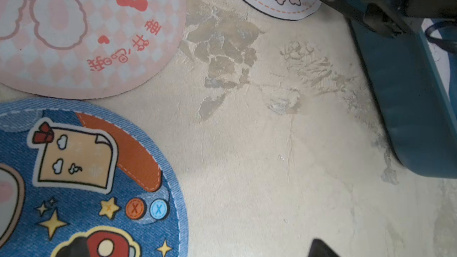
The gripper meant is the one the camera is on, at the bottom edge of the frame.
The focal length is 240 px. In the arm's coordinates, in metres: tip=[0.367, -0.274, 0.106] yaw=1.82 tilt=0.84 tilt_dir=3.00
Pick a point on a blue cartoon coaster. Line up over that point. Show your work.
Blue cartoon coaster: at (34, 173)
Where the gripper would land: (159, 226)
Gap right in the image ≈ -0.079 m
Gap up in the image ≈ 0.031 m
Image right, in the arm's axes = (cos(yaw), sin(yaw)) = (cos(1.82), sin(1.82)) = (-0.247, 0.969)
Image up, in the arm's axes = (-sin(yaw), cos(yaw)) = (-0.969, -0.247)
Move = gap right × image right + gap up × image up = -0.079 × (-0.247, 0.969) + 0.031 × (-0.969, -0.247) = (-0.011, -0.084) m
New position = tip + move = (0.367, -0.274) + (-0.011, -0.084) = (0.356, -0.358) m
Length of the move = √((-0.011)² + (-0.084)²) = 0.085 m
Lined up before moving (within 0.02 m)? 0.085 ≥ 0.02, so no
